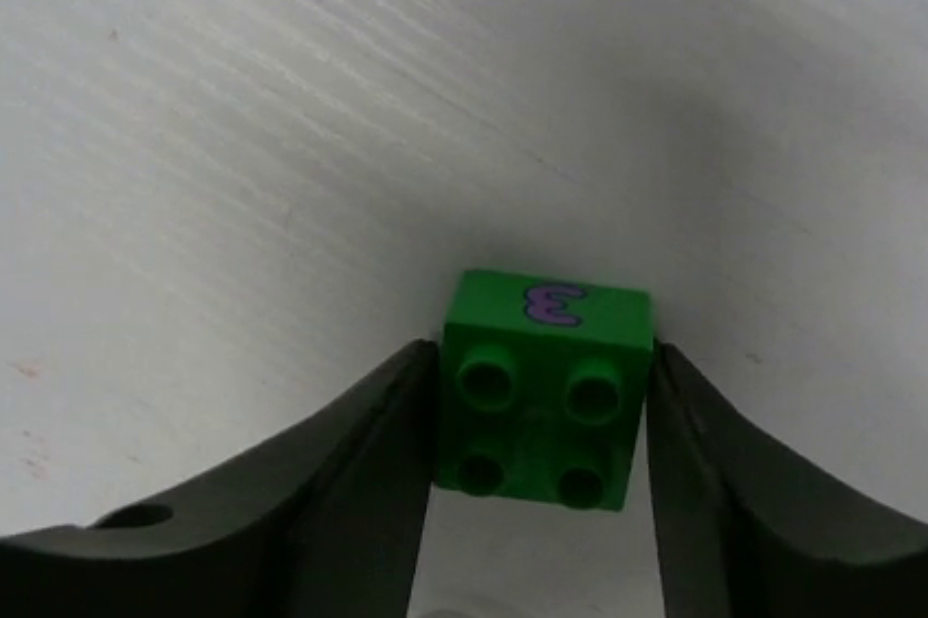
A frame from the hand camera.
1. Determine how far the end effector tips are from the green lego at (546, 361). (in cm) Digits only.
2.1
